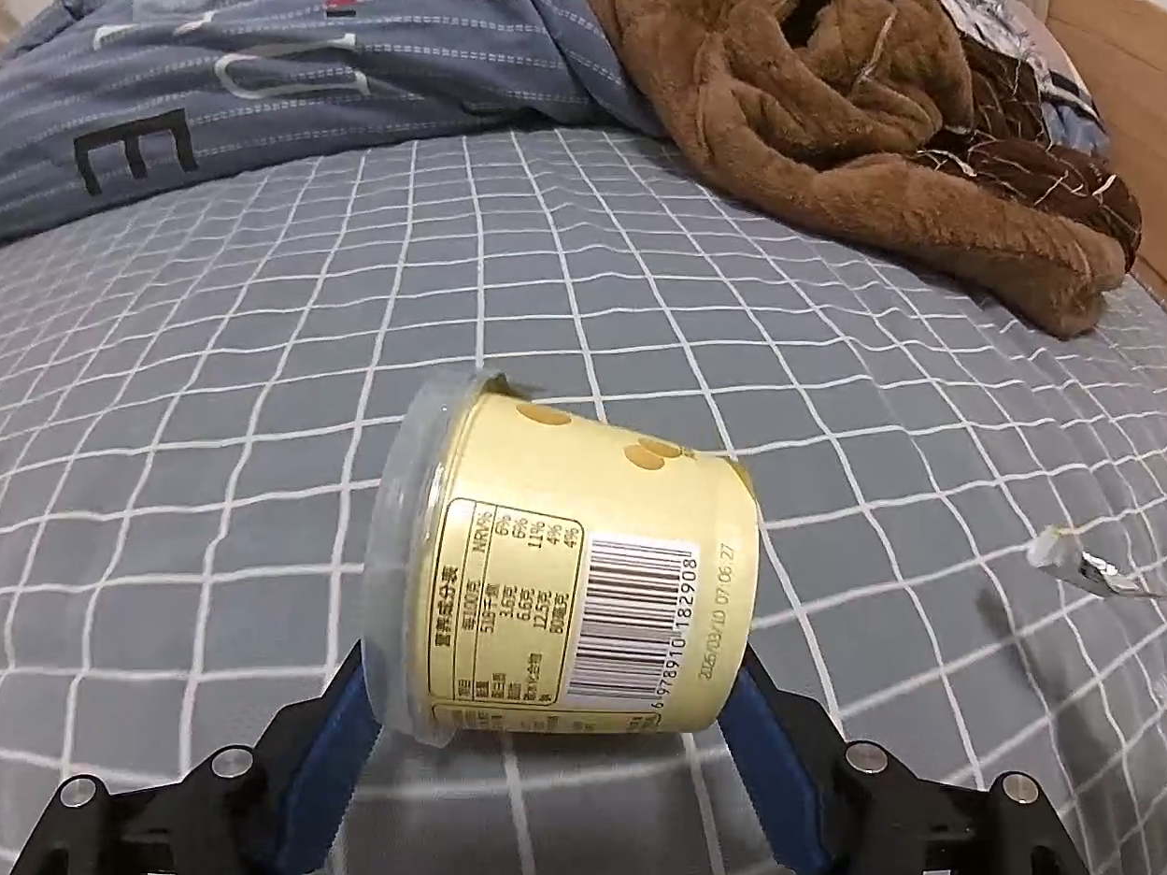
[INFO] width across the pale yellow yogurt cup: 7.1cm.
[INFO] camera range to the brown blanket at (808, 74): 35.4cm.
[INFO] the pale yellow yogurt cup camera depth: 9.8cm.
